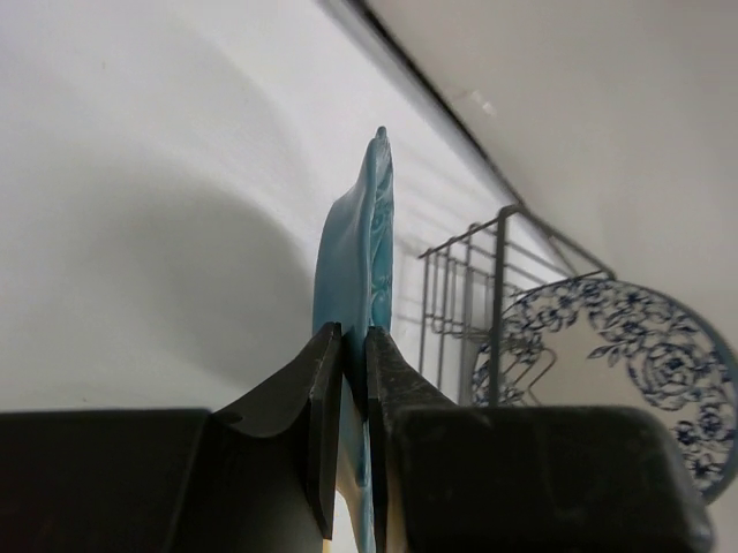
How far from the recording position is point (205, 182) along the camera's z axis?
0.29 m

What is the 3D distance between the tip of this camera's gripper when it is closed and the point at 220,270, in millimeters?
172

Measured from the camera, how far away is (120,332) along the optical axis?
247mm

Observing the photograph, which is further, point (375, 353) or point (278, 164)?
point (278, 164)

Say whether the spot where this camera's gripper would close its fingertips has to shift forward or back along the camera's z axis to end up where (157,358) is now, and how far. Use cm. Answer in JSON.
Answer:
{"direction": "forward", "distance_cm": 10.9}

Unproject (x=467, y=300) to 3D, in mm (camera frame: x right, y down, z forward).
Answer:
(102, 18, 482)

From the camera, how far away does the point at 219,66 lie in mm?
307

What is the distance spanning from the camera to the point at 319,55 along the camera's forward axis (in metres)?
0.37

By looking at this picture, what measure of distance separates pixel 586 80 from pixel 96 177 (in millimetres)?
434

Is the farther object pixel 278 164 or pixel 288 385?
pixel 278 164

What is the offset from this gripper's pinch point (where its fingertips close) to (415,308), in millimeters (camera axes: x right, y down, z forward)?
(47, 7, 275)

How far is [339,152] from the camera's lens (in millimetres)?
378

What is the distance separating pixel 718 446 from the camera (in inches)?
13.64

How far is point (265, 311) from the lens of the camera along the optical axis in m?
0.31

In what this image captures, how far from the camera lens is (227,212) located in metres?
0.30

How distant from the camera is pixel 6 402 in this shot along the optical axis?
210 millimetres

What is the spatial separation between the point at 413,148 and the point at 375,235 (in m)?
0.33

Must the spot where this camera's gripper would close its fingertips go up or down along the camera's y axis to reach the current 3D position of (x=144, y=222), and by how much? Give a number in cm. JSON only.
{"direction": "up", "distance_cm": 5.1}

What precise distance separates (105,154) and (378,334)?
21.4 cm

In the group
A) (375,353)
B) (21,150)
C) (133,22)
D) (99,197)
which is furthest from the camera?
(133,22)

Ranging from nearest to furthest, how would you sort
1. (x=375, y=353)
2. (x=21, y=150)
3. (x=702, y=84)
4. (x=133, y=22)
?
(x=375, y=353) → (x=21, y=150) → (x=133, y=22) → (x=702, y=84)

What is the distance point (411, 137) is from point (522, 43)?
134 mm

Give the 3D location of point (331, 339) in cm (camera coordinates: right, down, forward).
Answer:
(-1.1, 1.6, 12.5)

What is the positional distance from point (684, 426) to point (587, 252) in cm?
36.1

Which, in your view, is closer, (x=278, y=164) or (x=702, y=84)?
(x=278, y=164)

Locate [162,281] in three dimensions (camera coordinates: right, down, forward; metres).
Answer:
(-0.124, -0.001, 0.266)

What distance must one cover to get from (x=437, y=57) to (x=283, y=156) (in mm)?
227
